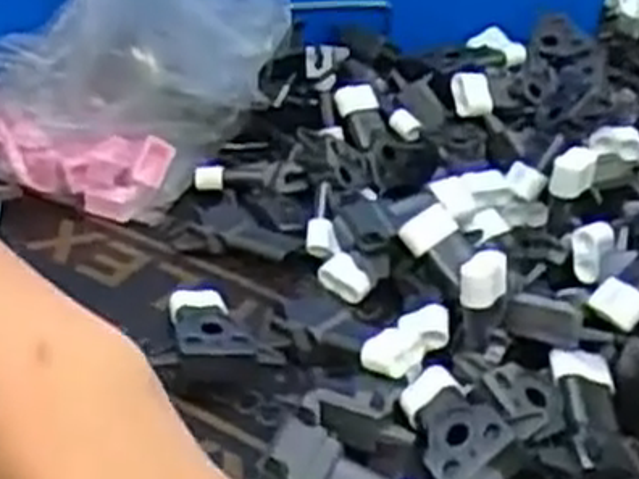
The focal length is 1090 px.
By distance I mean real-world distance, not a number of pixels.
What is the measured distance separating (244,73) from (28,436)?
364 millimetres

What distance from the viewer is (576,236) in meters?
0.531

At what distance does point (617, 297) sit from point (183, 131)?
0.798ft

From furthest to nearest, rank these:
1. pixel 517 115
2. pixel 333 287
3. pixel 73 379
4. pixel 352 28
pixel 352 28, pixel 517 115, pixel 333 287, pixel 73 379

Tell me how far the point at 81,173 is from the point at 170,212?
5.5 cm

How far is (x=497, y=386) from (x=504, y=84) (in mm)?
256

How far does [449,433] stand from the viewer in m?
0.443

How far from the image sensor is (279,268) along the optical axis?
55.6 cm

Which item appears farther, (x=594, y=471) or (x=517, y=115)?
(x=517, y=115)

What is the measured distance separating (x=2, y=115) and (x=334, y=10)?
0.820 ft

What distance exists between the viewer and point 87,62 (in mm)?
559

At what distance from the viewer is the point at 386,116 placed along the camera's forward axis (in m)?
0.670

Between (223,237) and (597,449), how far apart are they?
0.205 m

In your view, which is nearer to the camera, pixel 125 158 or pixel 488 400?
pixel 488 400

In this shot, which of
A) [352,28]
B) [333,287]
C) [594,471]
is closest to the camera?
[594,471]

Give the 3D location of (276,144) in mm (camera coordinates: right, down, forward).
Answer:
(-27, -60, 682)

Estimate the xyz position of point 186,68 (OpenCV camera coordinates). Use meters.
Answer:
(-0.072, -0.093, 0.584)

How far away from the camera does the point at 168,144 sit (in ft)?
1.937

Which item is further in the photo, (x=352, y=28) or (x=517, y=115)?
(x=352, y=28)

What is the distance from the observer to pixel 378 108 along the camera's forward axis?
667 millimetres

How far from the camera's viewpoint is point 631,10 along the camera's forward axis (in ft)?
2.986

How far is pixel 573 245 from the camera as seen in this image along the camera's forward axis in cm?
53.3

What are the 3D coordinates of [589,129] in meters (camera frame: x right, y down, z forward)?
(0.137, -0.057, 0.586)
